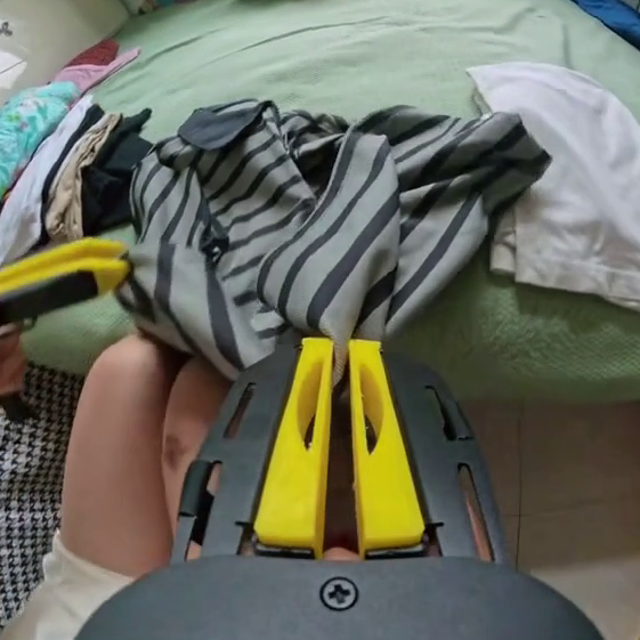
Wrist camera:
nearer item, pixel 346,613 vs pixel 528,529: Pixel 346,613
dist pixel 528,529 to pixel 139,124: 125.9 cm
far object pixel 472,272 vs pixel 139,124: Pixel 139,124
